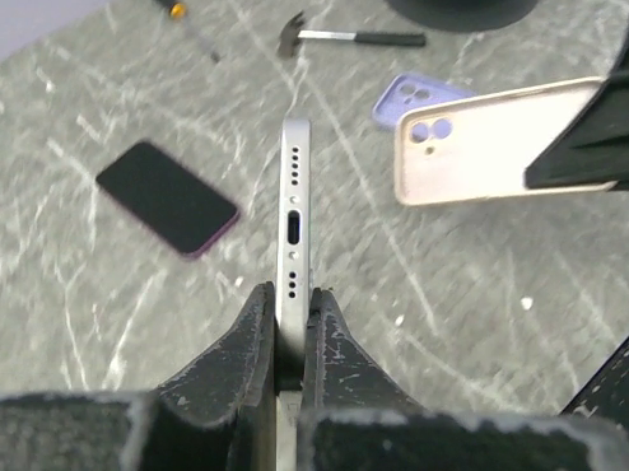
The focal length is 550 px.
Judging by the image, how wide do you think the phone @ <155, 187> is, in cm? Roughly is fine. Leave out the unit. 7
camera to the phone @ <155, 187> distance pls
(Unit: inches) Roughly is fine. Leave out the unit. 21
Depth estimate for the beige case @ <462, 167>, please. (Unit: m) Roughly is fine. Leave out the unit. 0.40
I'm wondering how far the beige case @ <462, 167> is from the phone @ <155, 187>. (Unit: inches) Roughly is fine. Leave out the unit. 12
